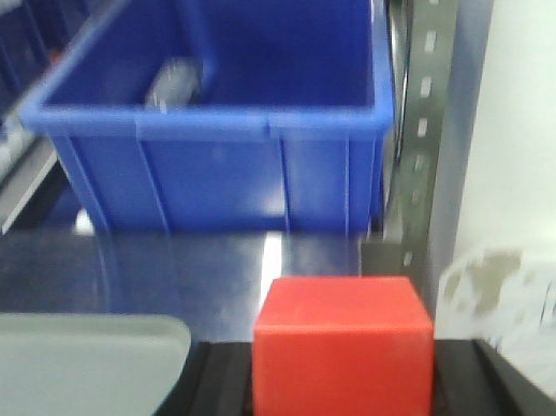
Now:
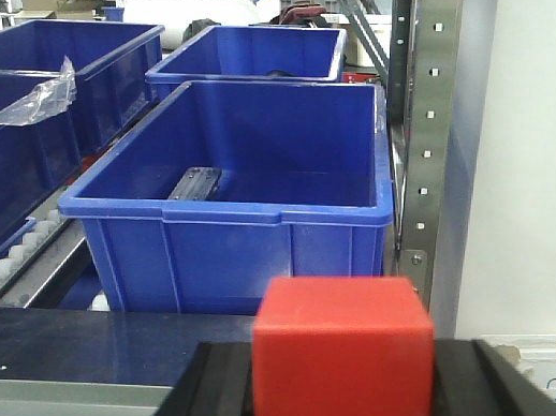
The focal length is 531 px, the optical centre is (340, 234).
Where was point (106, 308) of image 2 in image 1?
[90, 231]
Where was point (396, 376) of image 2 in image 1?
moved
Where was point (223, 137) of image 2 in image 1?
[203, 27]
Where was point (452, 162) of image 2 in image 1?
[458, 52]
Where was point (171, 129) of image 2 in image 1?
[141, 20]
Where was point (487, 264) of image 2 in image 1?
[493, 167]
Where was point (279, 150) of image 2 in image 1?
[266, 41]
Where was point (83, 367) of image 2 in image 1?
[71, 296]
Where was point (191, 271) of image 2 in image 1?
[176, 190]
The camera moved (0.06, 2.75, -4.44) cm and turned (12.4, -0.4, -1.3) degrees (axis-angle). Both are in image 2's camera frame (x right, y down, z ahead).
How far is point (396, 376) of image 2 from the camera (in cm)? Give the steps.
In image 1: it moved, so can't triangulate
Depth ≈ 9.5 cm
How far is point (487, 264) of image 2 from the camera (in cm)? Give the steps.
In image 1: (493, 167)
Lens distortion: small
With the camera's turn undone = (493, 167) rotated by (-12.4, 0.4, 1.3) degrees = (497, 286)
Disparity in y = 286 − 264 = 22 px
Pixels from centre = 286 − 234 = 52 px
Depth = (focal length × move down − pixels from centre × move ahead) / disparity = (531 × 2.75 − 52 × (-4.44)) / 22 = (1460.25 − (-230.88)) / 22 = 1691.13 / 22 = 76.9 cm
